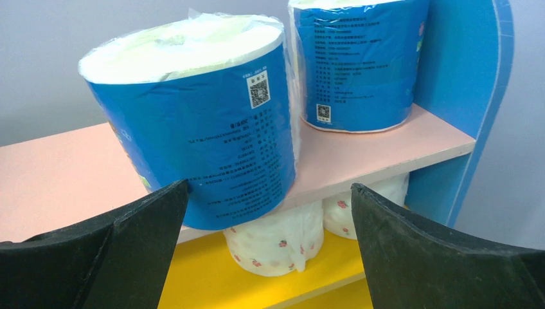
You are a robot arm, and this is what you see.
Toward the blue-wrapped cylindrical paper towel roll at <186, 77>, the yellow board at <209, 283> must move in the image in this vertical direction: up.
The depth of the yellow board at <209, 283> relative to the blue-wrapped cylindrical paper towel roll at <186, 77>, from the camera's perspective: farther.
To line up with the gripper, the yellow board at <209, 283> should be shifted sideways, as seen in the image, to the right.
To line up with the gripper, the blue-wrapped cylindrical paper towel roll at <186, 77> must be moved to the right in this image.
